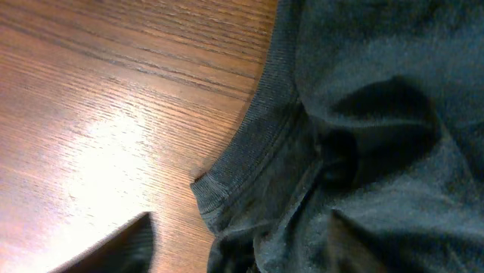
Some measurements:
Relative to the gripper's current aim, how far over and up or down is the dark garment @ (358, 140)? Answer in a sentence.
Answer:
Move 0.057 m to the right and 0.018 m up.
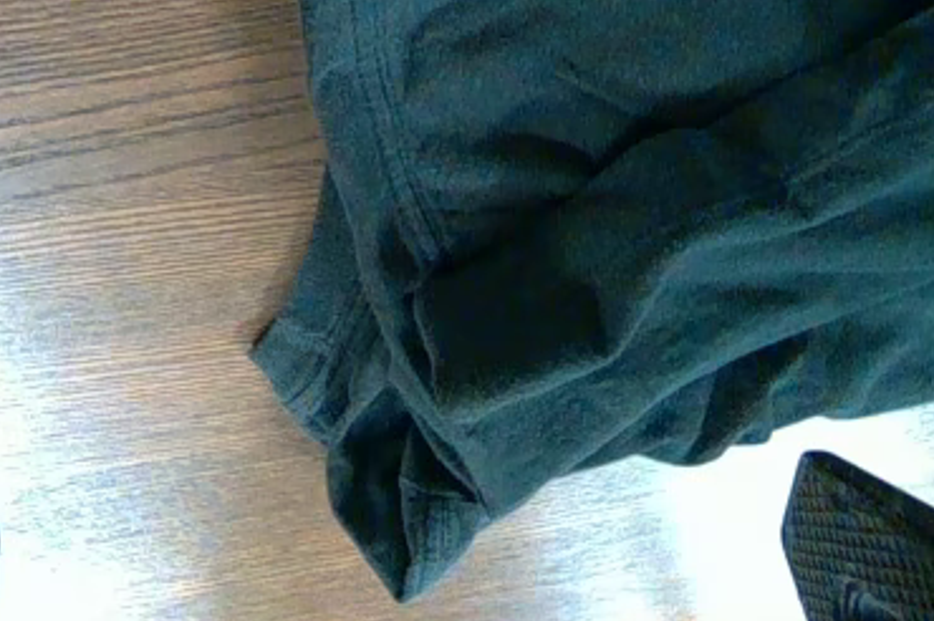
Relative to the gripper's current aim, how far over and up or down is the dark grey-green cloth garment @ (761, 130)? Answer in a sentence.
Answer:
Move 0.089 m to the right and 0.003 m up.
